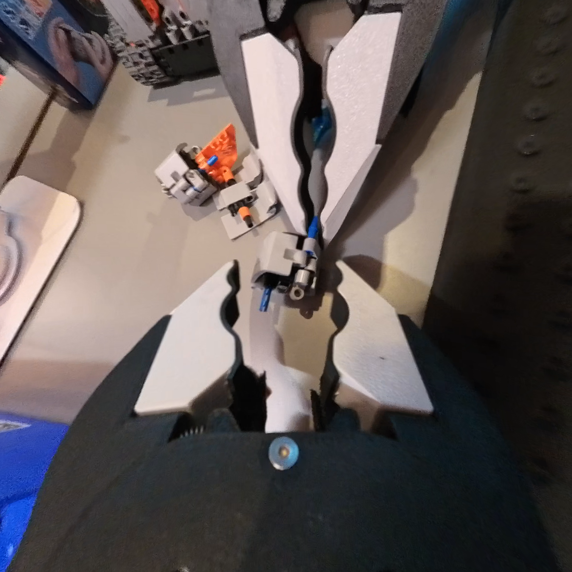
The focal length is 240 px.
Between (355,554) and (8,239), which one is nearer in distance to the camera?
(355,554)

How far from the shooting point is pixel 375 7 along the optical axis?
86 mm

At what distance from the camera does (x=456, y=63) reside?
171mm

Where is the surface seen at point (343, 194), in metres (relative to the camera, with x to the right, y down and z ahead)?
(0.030, -0.047, 0.124)

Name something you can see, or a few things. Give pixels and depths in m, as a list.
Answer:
- printed box (46, 46): 0.245 m
- grey brick assembly (278, 263): 0.131 m
- dark tracked brick model (167, 52): 0.223 m
- black perforated mat (510, 278): 0.118 m
- beige table (124, 278): 0.220 m

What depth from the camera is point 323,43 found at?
10.9 cm

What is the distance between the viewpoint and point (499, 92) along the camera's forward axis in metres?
0.142

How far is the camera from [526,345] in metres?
0.110

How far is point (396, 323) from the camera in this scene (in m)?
0.087

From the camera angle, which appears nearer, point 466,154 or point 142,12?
point 466,154

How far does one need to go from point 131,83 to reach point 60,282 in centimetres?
24.5

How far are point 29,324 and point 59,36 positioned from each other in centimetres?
30.2

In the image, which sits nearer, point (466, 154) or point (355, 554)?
point (355, 554)

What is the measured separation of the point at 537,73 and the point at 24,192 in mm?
488

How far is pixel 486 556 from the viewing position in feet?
0.122

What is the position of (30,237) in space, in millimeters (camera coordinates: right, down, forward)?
(-288, -55, 270)

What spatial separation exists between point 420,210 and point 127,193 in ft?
0.881

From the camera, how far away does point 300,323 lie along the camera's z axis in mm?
164
